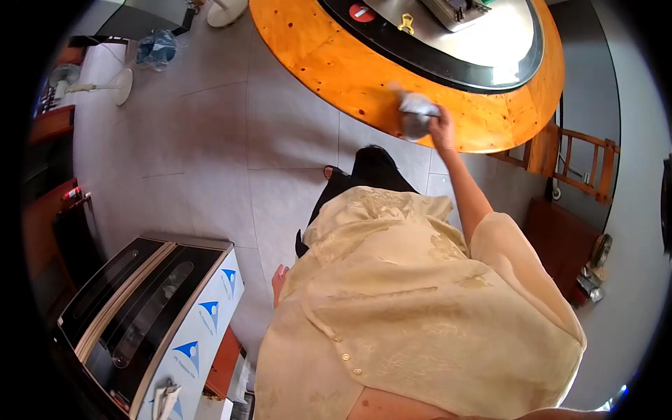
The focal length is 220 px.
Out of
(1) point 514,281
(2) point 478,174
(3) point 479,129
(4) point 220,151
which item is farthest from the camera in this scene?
(2) point 478,174

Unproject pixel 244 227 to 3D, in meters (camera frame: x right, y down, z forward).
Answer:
(-0.755, 0.138, 1.411)

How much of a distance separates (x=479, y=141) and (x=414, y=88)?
28.1 centimetres

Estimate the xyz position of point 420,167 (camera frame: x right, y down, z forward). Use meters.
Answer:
(0.454, -0.261, 1.321)

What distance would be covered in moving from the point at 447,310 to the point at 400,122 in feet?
1.65

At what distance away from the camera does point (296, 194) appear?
4.349 ft

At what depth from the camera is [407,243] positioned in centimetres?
23.6

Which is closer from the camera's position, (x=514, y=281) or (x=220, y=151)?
(x=514, y=281)

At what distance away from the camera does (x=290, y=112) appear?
1161mm

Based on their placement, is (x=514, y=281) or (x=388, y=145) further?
(x=388, y=145)

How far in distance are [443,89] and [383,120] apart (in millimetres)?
217

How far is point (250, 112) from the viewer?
45.12 inches

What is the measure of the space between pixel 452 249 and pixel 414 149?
1.19 metres

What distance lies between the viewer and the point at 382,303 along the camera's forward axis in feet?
0.59

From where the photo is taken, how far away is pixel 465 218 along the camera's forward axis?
0.41 m

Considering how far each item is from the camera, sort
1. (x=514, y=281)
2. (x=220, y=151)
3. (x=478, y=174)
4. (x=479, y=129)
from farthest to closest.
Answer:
(x=478, y=174)
(x=220, y=151)
(x=479, y=129)
(x=514, y=281)

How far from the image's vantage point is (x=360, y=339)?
0.610 feet

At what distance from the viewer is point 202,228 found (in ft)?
4.49

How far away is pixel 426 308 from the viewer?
16.5cm

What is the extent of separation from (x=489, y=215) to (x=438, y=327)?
0.872 ft

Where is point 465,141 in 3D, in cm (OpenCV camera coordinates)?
(36.5, -21.3, 59.1)

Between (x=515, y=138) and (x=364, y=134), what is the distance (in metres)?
0.87

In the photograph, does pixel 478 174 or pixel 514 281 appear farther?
pixel 478 174
